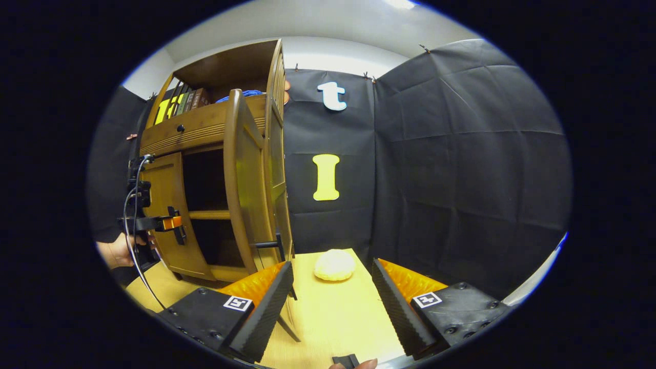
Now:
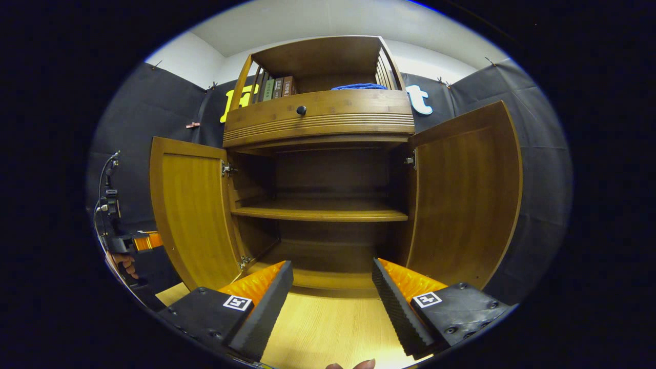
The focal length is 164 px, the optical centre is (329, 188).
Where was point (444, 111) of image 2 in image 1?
[362, 106]
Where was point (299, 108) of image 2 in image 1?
[179, 127]
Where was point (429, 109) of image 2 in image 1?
[343, 105]
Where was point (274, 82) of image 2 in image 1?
[188, 95]
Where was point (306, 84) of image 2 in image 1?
[218, 91]
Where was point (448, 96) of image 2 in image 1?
[371, 90]
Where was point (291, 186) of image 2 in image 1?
[200, 190]
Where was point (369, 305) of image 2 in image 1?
hidden
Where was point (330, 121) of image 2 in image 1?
[199, 135]
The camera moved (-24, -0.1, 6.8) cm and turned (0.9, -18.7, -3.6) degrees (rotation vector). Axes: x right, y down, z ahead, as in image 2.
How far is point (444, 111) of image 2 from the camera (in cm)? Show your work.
Same point in image 1: (362, 106)
Lens distortion: too large to triangulate
Estimated depth ≈ 86.5 cm
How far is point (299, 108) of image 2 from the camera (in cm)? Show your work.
Same point in image 1: (179, 127)
Lens distortion: too large to triangulate
Estimated depth ≈ 35.9 cm
